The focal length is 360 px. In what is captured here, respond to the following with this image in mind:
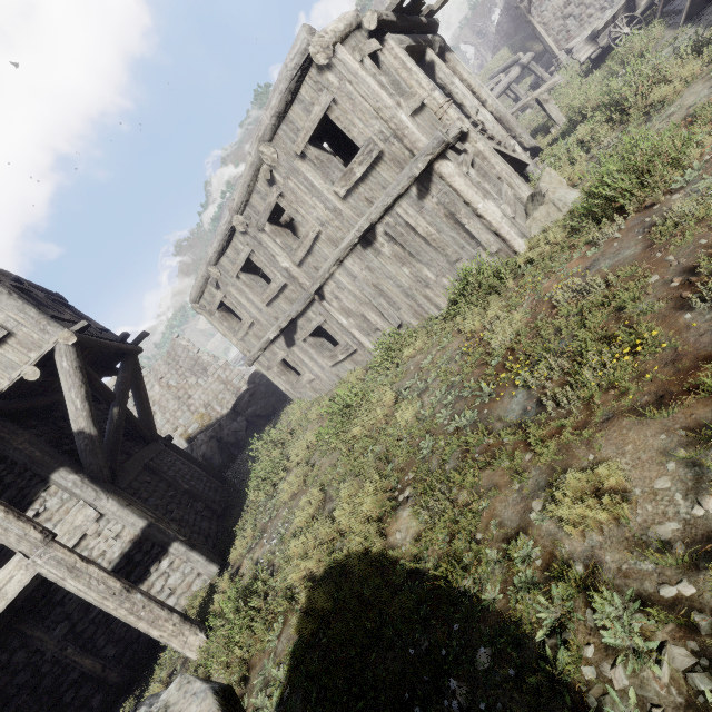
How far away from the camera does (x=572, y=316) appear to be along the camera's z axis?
446 centimetres

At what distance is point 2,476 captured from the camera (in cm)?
714

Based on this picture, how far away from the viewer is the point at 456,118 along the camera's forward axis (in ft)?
25.2

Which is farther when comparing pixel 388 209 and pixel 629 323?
pixel 388 209

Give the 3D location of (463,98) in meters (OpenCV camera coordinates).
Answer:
(2.83, -6.79, 9.38)

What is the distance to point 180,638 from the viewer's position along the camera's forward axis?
582 centimetres

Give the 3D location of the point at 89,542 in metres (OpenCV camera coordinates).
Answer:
(-5.60, 3.92, 7.48)

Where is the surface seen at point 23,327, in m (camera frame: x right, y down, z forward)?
(-6.99, -0.60, 7.49)

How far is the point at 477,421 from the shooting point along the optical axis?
14.7 feet

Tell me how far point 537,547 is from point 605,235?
15.3 feet

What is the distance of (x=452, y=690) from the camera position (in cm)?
252

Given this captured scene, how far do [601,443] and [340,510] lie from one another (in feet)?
11.3

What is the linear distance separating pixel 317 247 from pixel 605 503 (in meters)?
7.85

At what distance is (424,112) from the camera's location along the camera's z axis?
7512 millimetres

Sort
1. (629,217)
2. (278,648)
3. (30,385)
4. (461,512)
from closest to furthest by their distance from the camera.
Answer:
(461,512) → (278,648) → (629,217) → (30,385)

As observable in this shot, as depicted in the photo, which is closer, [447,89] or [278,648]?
[278,648]

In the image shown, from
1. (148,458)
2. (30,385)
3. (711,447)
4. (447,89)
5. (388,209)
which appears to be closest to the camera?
(711,447)

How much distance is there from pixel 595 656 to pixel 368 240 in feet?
24.8

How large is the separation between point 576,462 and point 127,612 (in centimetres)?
686

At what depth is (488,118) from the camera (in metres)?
9.52

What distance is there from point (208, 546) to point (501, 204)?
9.97 metres

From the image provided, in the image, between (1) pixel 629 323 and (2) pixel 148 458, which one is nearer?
(1) pixel 629 323

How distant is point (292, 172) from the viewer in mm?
7883
